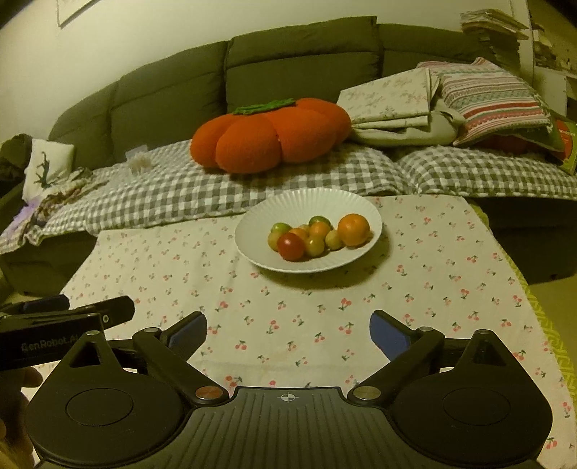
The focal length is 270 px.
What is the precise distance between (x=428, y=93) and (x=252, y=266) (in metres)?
0.581

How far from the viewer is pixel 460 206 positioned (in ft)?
1.300

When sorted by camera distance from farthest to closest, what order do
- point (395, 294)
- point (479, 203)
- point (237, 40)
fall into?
point (237, 40)
point (479, 203)
point (395, 294)

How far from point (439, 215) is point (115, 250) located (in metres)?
0.629

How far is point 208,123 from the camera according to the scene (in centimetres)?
54.7

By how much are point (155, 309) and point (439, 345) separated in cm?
36.2

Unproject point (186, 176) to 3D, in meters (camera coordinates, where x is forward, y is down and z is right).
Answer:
(0.549, -0.162, -0.226)

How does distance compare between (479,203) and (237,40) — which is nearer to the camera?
(479,203)

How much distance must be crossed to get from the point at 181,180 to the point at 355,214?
15.61 inches

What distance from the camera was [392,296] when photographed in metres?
0.299

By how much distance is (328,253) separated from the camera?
0.362 metres

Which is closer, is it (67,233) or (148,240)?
(148,240)

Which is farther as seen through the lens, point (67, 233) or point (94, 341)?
point (67, 233)

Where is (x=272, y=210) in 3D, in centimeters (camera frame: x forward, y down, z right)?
(44.6, -6.6, -2.8)

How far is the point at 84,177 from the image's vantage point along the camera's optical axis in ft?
2.826

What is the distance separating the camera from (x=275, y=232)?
38.2 centimetres

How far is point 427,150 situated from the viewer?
1.753 feet

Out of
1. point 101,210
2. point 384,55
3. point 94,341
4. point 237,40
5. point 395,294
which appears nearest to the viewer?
point 94,341

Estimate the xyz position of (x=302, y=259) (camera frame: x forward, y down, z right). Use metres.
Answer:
(0.351, 0.012, 0.017)

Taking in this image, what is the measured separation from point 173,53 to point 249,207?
104.9cm

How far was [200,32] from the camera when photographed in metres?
0.868

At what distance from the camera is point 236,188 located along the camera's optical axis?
0.507 metres

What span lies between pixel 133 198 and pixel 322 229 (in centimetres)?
44.4
